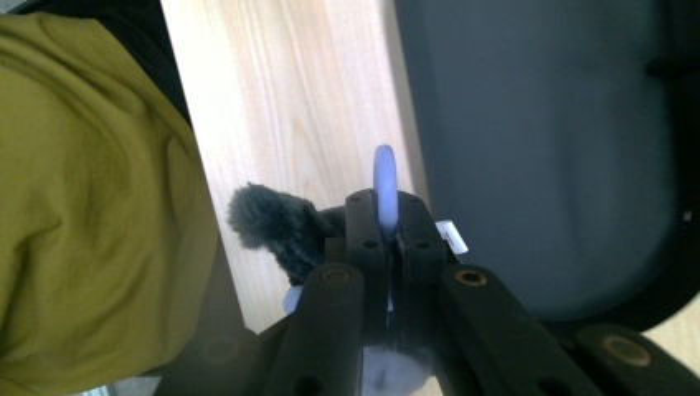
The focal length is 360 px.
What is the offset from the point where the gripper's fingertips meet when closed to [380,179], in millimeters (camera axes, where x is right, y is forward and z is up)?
(-1, -20, 13)

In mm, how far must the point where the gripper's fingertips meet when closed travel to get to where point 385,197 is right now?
22

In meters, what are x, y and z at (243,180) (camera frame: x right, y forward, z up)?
(-0.073, 0.249, 0.013)

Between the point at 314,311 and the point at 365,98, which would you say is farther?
the point at 365,98

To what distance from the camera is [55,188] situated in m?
0.27

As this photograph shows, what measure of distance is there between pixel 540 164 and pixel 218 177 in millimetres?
213

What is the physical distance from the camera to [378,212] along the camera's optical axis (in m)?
0.09

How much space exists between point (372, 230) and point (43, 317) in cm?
34.2

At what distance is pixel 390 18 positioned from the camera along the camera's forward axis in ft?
0.73

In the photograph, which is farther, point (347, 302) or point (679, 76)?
point (679, 76)

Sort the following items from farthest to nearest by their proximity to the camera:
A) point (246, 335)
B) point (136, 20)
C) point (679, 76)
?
point (136, 20), point (679, 76), point (246, 335)

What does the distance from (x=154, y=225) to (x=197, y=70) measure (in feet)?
0.45

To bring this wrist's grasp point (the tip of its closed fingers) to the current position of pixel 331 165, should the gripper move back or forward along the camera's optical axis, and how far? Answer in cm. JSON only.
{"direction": "forward", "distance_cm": 12.8}

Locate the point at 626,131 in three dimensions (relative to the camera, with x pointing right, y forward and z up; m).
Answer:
(0.168, 0.214, 0.041)

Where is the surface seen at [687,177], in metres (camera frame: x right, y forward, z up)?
(0.200, 0.210, 0.013)

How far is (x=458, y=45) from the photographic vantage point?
22.1 cm

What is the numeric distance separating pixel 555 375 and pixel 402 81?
0.673 feet

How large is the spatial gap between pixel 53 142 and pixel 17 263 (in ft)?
0.32

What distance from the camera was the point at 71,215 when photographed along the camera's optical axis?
0.28 m

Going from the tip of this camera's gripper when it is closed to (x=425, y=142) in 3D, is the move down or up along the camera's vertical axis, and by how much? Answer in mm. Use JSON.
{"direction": "up", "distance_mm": 44}

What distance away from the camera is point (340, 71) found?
23.2 centimetres

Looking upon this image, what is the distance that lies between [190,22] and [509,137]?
22.3 cm

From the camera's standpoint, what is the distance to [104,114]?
0.29 meters

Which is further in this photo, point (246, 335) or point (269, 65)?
point (269, 65)

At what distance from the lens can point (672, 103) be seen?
0.683 feet

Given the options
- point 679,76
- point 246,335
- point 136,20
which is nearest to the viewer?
point 246,335

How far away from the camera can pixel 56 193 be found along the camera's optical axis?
27.3 cm
